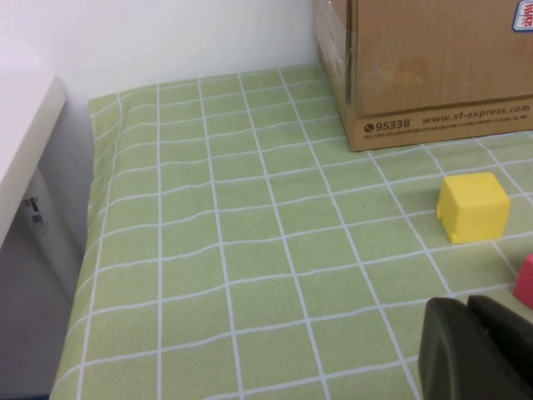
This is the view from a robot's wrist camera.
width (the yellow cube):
5.1 cm
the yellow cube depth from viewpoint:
33.9 cm
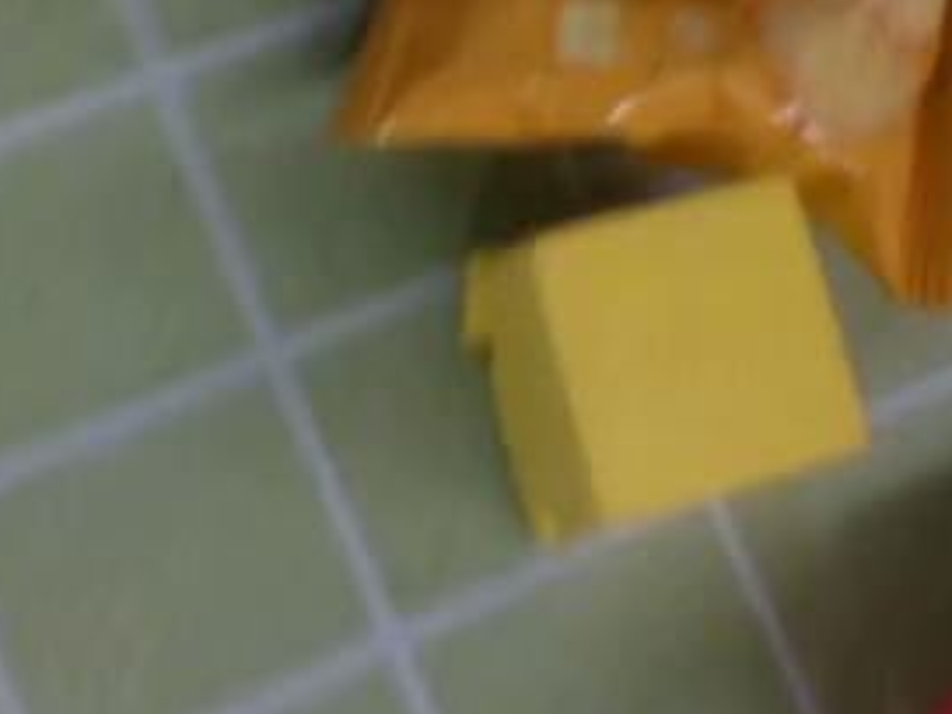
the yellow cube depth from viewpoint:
25.0 cm
